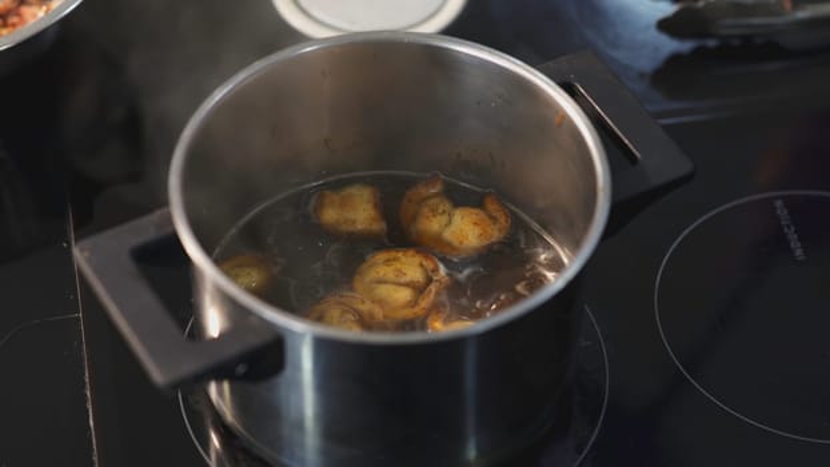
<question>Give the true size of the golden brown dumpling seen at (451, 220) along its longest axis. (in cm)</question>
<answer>5.6 cm</answer>
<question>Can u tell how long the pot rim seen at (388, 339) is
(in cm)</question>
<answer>19.0 cm</answer>
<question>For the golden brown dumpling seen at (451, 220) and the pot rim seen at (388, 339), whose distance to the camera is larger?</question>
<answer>The golden brown dumpling</answer>
